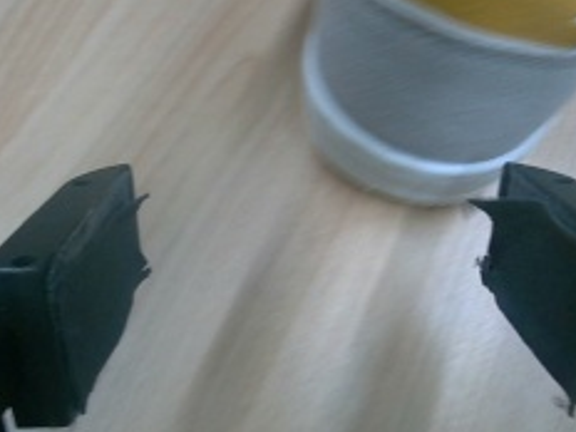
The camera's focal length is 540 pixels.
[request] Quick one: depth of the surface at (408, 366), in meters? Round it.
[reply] Roughly 0.13 meters
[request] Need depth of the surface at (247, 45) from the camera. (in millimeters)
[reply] Roughly 157 millimeters
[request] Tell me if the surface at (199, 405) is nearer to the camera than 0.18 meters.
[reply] Yes
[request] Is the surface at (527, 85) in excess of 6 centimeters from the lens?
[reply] Yes
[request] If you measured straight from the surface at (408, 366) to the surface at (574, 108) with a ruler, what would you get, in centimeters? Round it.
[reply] Roughly 9 centimeters
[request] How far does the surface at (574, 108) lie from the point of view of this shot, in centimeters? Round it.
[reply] Roughly 15 centimeters
